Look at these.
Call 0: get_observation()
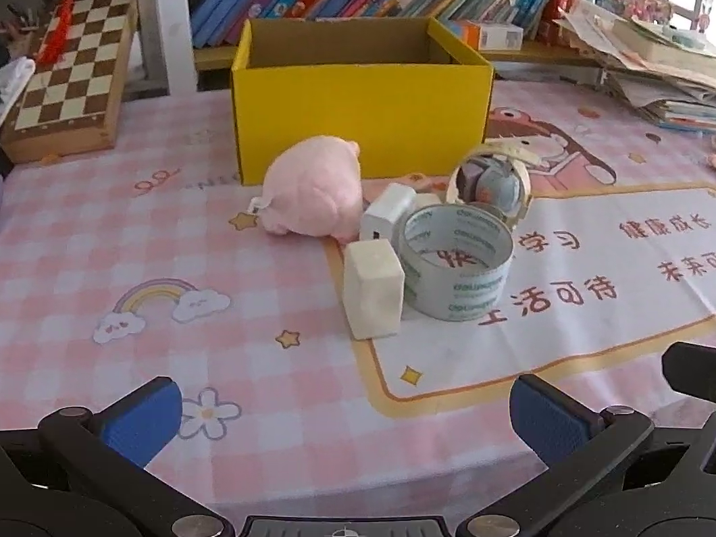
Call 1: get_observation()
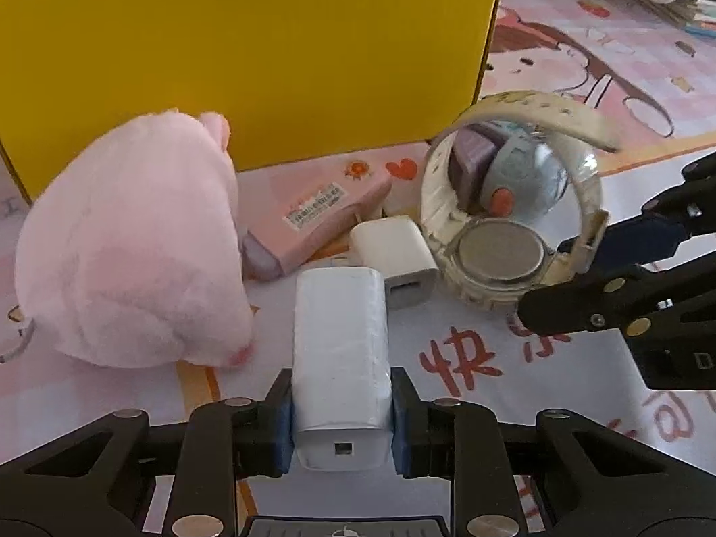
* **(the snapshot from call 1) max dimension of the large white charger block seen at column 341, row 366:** 5.7 centimetres
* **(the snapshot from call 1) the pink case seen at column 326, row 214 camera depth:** 21.0 centimetres
